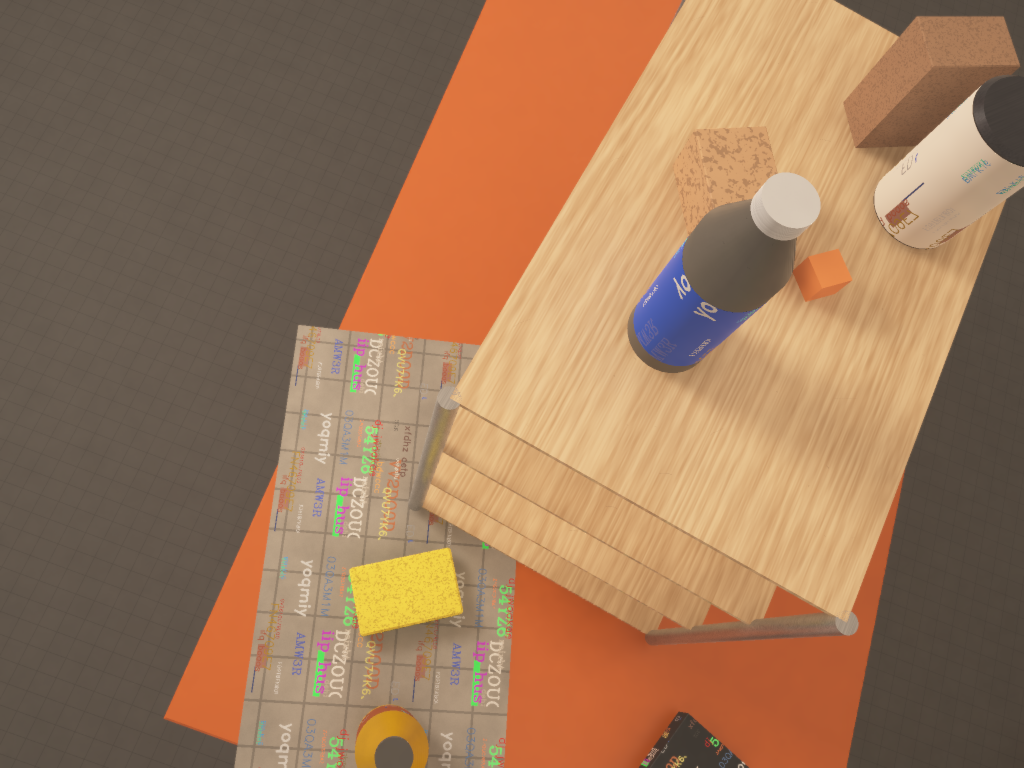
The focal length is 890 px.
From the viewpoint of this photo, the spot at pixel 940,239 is 63.4 cm away.
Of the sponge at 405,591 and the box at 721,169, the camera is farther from the sponge.
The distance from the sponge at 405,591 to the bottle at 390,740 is 21.0 cm.
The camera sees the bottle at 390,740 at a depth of 69.7 cm.
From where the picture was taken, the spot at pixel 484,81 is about 111.3 cm away.
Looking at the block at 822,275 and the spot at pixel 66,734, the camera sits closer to the block at 822,275.
